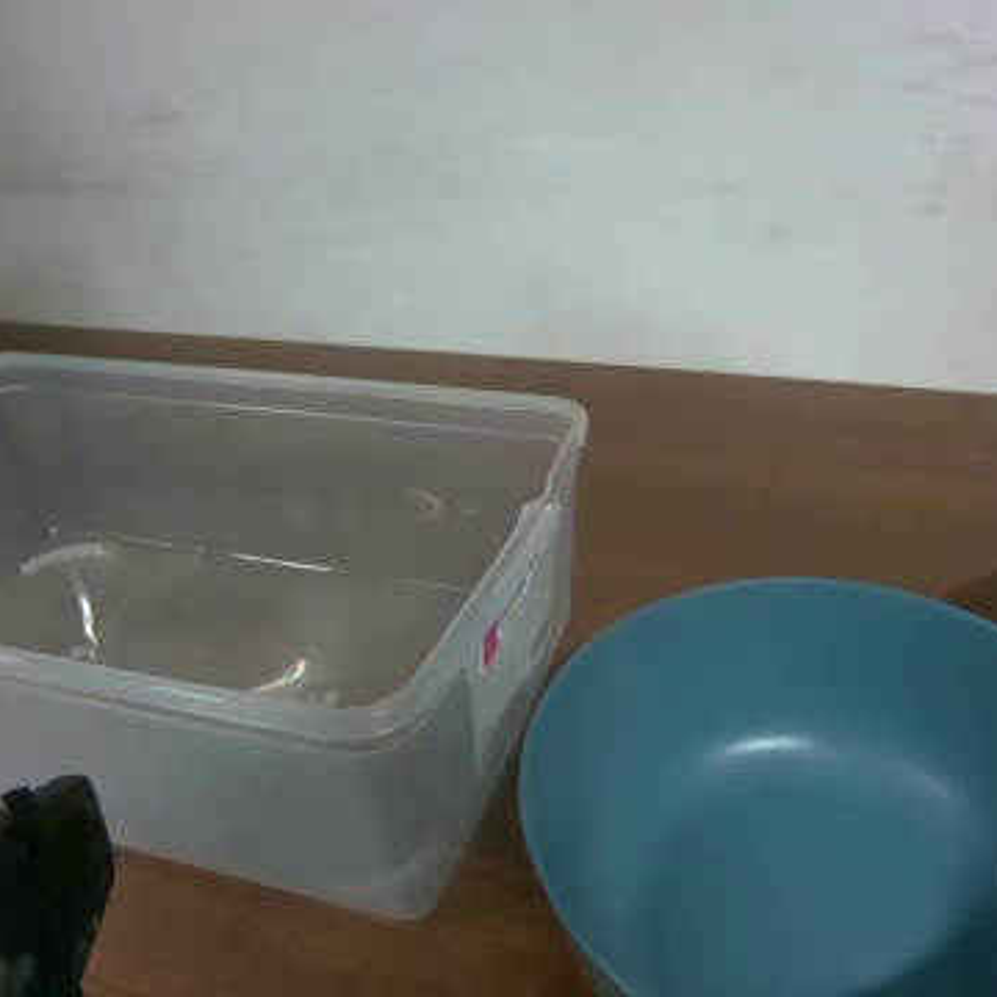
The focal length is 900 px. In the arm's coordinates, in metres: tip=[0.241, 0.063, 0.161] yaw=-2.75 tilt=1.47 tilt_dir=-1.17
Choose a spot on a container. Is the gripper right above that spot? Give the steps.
Container: pixel (220, 599)
Going straight down, the gripper lands: below the picture
Error right in the picture ≈ -0.162 m
Error up in the picture ≈ 0.275 m
Picture right, in the arm's axes = (cos(yaw), sin(yaw)) = (cos(-2.75), sin(-2.75)) = (-0.924, -0.382)
Picture up, in the arm's axes = (-sin(yaw), cos(yaw)) = (0.382, -0.924)
Move = error right × picture right + error up × picture up = -0.162 × (-0.924, -0.382) + 0.275 × (0.382, -0.924) = (0.255, -0.192) m
Target = tip + move = (0.241, 0.063) + (0.255, -0.192) = (0.496, -0.129) m
Distance to move = √(0.255² + (-0.192)²) = 0.319 m
Lined up (within 0.02 m)? 0.319 ≥ 0.02, so no
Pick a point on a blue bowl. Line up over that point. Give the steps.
Blue bowl: pixel (798, 732)
Going straight down, the gripper lands: below the picture
Error right in the picture ≈ 0.081 m
Error up in the picture ≈ 0.165 m
Picture right, in the arm's axes = (cos(yaw), sin(yaw)) = (cos(-2.75), sin(-2.75)) = (-0.924, -0.382)
Picture up, in the arm's axes = (-sin(yaw), cos(yaw)) = (0.382, -0.924)
Move = error right × picture right + error up × picture up = 0.081 × (-0.924, -0.382) + 0.165 × (0.382, -0.924) = (-0.012, -0.183) m
Target = tip + move = (0.241, 0.063) + (-0.012, -0.183) = (0.229, -0.120) m
Distance to move = √((-0.012)² + (-0.183)²) = 0.183 m
Lined up before the move (within 0.02 m)? 0.183 ≥ 0.02, so no
